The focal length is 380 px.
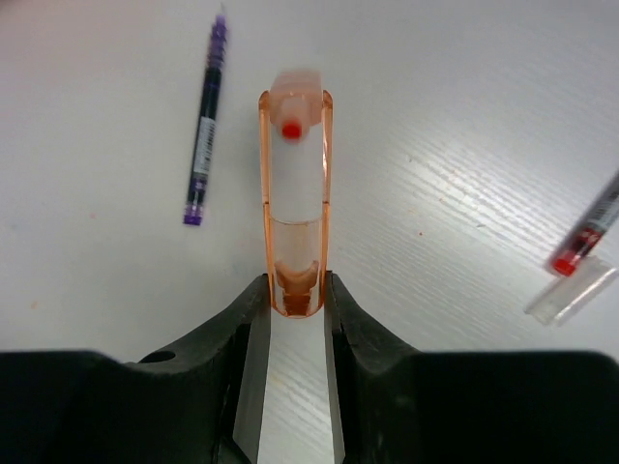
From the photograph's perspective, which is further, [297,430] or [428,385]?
[297,430]

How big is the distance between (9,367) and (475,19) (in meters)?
0.237

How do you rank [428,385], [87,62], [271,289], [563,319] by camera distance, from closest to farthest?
[428,385]
[271,289]
[563,319]
[87,62]

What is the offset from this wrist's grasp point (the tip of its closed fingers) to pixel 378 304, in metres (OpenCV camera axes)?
(0.041, 0.018, 0.053)

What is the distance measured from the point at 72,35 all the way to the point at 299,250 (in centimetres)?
19.6

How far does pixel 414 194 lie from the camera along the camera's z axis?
20.1 centimetres

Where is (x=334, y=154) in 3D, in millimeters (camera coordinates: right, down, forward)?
(12, -43, 204)

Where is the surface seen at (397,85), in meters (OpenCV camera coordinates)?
(0.046, -0.079, 0.202)

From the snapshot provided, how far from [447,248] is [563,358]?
17.3 cm

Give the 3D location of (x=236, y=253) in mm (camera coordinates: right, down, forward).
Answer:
(-41, 10, 208)

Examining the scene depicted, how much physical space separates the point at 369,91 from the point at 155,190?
130 millimetres

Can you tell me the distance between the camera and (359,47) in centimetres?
20.4

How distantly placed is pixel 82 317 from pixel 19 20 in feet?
0.578

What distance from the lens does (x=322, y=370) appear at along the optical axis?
0.204 meters

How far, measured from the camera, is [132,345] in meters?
0.213

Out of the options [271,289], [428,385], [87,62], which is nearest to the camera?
[428,385]

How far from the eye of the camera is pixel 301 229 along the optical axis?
13.8 centimetres

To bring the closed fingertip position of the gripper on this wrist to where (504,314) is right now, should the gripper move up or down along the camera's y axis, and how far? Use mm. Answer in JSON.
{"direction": "down", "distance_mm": 22}

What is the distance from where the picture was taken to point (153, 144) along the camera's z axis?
21.3 centimetres

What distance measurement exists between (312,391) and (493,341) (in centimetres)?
9.8

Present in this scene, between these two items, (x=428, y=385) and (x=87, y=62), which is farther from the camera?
(x=87, y=62)

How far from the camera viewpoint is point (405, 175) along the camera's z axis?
20.1cm

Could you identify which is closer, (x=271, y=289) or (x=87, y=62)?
(x=271, y=289)

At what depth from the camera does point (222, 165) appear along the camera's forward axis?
20.9 centimetres

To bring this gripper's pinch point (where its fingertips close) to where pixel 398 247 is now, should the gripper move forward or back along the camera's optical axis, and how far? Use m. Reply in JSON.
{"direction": "forward", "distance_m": 0.052}

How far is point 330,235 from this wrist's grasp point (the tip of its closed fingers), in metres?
0.060

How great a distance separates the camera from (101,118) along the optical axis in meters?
0.216
